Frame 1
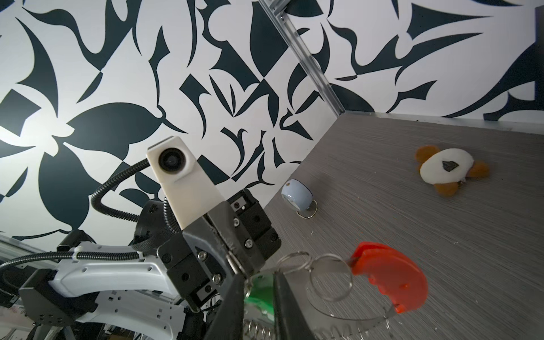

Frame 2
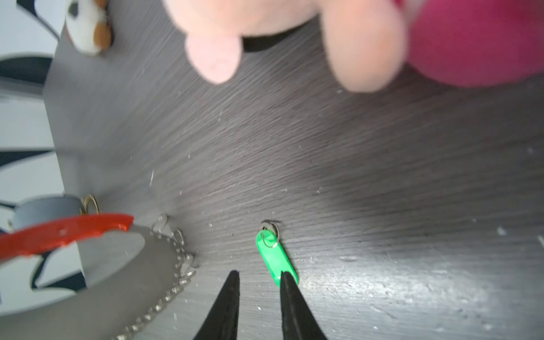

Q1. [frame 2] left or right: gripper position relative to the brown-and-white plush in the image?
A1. right

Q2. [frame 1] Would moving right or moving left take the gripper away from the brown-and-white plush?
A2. left

